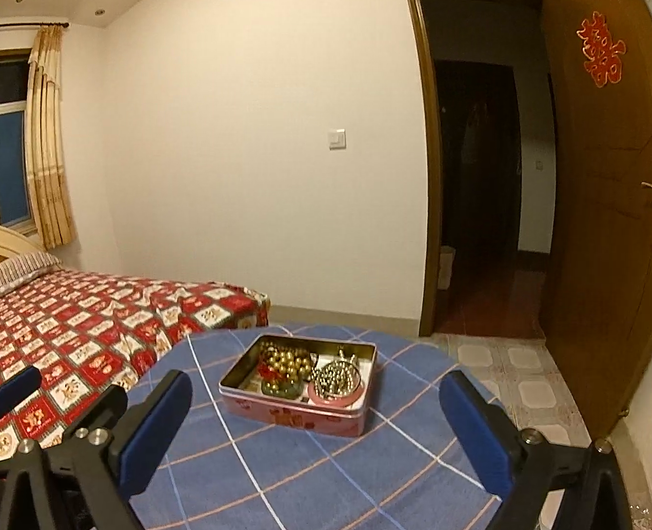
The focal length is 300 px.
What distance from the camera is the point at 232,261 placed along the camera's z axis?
5.880ft

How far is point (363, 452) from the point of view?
0.299 m

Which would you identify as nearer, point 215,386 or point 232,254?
point 215,386

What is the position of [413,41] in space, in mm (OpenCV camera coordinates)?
(438, -1101, 1115)

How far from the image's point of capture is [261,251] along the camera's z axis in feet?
5.619

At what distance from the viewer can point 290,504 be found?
23.3cm

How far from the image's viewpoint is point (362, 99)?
1.302m

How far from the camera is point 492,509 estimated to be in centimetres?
19.0

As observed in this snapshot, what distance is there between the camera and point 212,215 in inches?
68.04

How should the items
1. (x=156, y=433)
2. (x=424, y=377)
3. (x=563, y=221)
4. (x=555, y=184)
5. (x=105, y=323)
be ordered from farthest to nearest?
(x=555, y=184), (x=563, y=221), (x=105, y=323), (x=424, y=377), (x=156, y=433)

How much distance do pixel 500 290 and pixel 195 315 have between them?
2251 mm

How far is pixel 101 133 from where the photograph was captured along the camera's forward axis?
1.767m

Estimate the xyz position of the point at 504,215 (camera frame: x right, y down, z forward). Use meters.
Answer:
(1.822, -0.528, 2.630)

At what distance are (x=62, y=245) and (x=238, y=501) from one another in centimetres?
242.0

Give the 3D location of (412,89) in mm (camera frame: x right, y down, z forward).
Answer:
(420, -848, 1214)

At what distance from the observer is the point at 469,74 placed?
2.276 m

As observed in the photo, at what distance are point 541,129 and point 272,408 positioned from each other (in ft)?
10.935

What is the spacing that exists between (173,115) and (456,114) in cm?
246.8

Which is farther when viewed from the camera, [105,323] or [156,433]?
[105,323]

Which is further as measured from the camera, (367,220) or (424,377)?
(367,220)

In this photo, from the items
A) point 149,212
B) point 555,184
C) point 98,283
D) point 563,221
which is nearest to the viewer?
point 98,283

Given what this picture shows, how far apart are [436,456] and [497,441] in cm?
27.9

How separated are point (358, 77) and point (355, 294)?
45.29 inches
